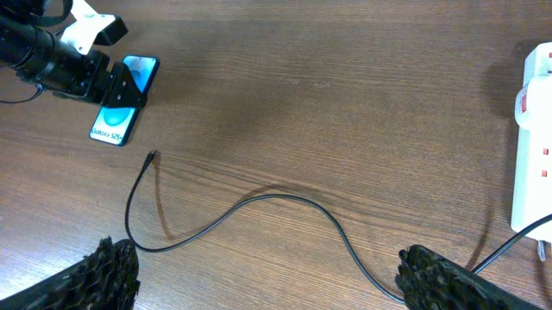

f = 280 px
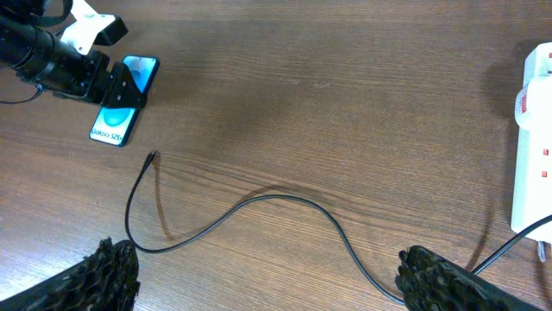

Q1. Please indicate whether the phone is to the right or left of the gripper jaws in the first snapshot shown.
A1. Left

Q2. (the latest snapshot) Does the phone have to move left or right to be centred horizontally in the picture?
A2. Right

